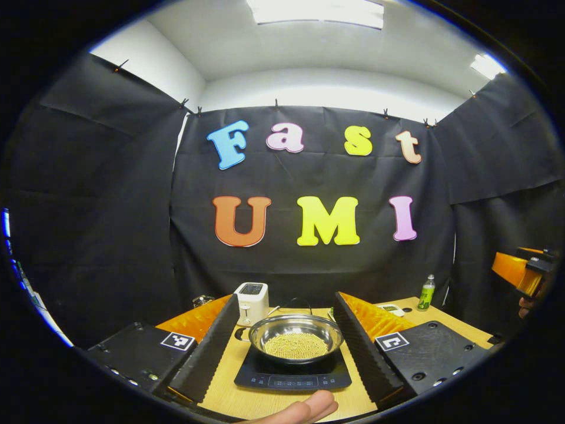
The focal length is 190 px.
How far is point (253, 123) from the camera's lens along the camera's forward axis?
1.136 meters

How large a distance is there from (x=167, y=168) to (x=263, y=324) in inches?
42.39

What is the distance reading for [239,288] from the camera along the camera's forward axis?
0.705 metres

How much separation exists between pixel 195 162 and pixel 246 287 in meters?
0.898

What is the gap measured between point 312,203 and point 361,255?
0.419 metres

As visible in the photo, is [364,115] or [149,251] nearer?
[149,251]

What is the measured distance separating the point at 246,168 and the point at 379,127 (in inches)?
37.57

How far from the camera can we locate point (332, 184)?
3.378ft

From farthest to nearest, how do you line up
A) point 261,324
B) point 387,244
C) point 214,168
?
1. point 214,168
2. point 387,244
3. point 261,324

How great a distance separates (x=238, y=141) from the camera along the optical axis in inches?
43.67

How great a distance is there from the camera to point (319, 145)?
108.4cm

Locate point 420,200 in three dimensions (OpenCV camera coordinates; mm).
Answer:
(839, -85, 924)

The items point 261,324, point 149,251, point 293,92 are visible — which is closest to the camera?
point 261,324

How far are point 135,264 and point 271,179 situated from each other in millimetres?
911

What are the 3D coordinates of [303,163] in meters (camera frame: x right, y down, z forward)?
(0.121, -0.324, 1.068)

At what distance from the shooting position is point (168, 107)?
3.156 feet

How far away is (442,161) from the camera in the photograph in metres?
0.922

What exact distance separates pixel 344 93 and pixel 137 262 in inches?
82.70

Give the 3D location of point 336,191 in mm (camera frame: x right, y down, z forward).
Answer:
(304, -130, 1017)

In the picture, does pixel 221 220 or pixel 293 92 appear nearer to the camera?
pixel 221 220

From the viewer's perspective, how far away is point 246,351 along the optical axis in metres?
0.424

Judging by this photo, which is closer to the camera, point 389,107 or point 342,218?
point 342,218

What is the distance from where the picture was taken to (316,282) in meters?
0.912
